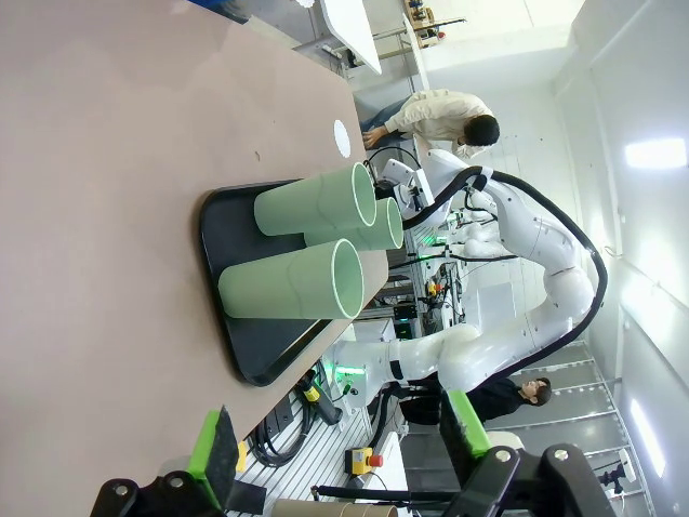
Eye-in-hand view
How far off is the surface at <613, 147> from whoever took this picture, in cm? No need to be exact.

I'd estimate 322 cm.

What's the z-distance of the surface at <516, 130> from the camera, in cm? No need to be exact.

Depth: 420 cm.

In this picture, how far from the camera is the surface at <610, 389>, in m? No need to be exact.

Roughly 3.62 m from the viewpoint.

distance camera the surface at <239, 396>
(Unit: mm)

Maybe 464 mm.

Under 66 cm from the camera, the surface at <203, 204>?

yes

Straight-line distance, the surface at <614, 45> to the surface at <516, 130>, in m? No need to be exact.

I'd say 1.67 m.

